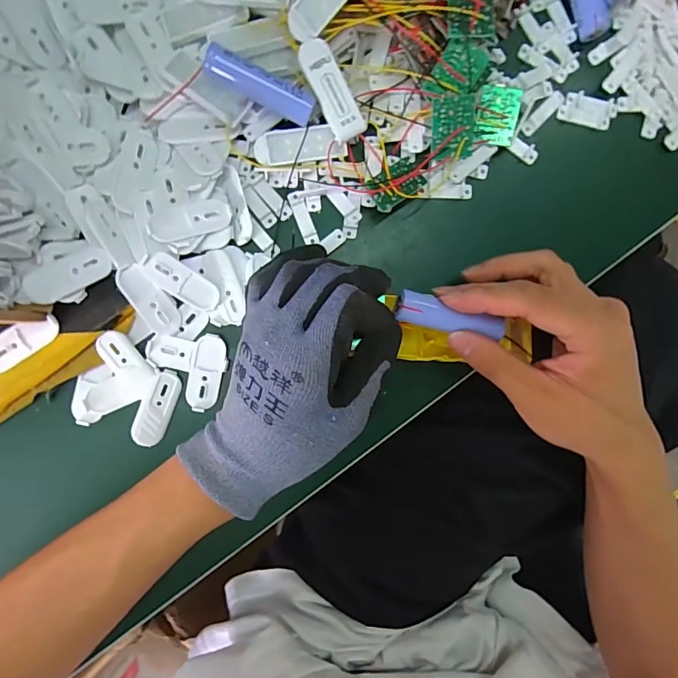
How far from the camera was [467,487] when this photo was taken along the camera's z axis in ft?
1.07

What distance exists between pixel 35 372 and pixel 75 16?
0.687ft

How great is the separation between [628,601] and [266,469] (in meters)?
0.27

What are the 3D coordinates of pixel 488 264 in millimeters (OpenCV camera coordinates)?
(92, -46, 265)

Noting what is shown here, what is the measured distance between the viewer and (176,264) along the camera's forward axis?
263mm

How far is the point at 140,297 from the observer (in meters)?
0.26

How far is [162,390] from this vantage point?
276 millimetres

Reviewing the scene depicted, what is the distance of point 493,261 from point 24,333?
28.6cm

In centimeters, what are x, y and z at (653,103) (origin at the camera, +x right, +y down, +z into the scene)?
(21.4, -15.9, 29.3)

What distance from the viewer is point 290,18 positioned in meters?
0.25

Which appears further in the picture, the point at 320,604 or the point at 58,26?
the point at 320,604

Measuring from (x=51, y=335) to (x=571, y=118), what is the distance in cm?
36.3

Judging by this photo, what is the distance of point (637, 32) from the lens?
286 mm

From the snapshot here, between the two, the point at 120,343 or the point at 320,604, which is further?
the point at 320,604

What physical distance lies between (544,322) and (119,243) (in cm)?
24.5

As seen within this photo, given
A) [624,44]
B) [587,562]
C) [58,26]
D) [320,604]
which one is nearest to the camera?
[58,26]

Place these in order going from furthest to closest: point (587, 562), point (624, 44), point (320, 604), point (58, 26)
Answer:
1. point (320, 604)
2. point (587, 562)
3. point (624, 44)
4. point (58, 26)

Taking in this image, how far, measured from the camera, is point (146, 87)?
0.25m

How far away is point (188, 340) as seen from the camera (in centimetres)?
27.8

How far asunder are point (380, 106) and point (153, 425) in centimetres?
25.1

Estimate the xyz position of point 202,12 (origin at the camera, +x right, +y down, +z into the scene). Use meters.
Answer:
(-0.080, -0.192, 0.254)

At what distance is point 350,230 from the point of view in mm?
284

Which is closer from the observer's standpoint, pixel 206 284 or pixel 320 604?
pixel 206 284
